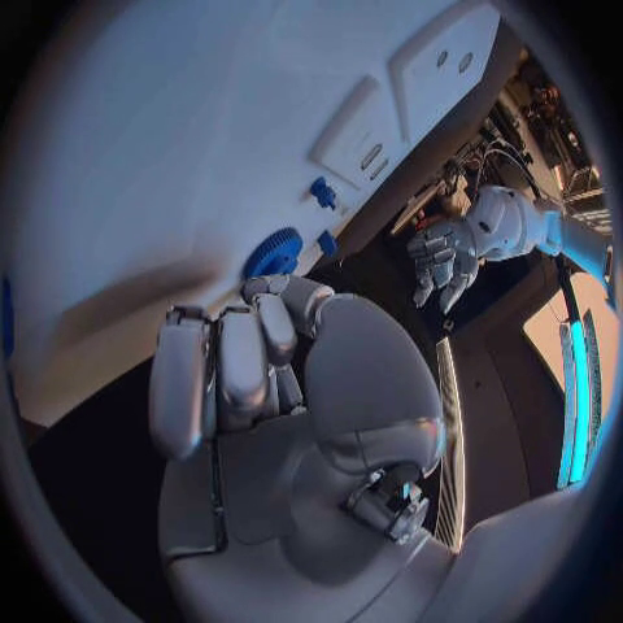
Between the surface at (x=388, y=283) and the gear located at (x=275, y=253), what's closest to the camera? The gear located at (x=275, y=253)
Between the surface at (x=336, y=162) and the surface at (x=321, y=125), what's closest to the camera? The surface at (x=321, y=125)
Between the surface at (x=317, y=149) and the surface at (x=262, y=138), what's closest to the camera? The surface at (x=262, y=138)
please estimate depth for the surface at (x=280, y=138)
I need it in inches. 2.6 in
